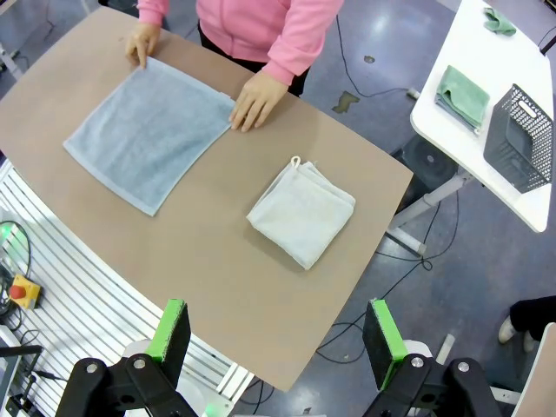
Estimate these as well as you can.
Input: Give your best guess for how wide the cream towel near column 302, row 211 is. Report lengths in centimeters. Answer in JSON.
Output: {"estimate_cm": 17.3}
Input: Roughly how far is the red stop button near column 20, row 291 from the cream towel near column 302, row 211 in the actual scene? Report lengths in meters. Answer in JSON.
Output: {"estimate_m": 0.752}
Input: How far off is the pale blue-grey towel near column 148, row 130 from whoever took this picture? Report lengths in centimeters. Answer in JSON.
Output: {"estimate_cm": 70.4}
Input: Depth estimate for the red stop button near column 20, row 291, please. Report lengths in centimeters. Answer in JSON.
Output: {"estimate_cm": 60.1}
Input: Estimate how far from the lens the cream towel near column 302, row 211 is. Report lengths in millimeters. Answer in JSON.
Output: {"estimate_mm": 652}
